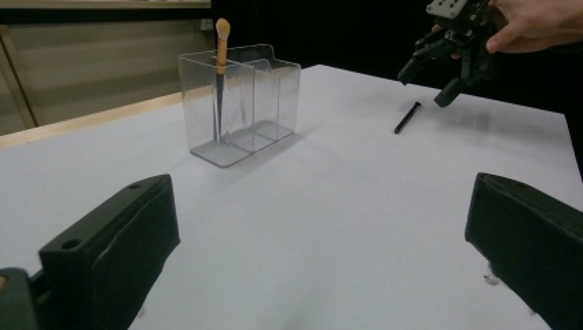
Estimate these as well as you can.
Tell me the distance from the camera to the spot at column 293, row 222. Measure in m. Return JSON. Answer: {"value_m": 0.241}
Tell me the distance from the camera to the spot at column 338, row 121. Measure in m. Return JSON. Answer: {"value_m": 0.432}
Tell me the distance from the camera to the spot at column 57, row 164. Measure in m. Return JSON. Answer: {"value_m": 0.286}
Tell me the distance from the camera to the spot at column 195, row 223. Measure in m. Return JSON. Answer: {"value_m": 0.232}
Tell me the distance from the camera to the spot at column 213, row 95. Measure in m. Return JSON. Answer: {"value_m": 0.265}
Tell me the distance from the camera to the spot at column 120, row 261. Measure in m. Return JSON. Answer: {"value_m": 0.065}
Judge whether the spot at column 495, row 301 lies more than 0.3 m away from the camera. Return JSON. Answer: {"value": false}
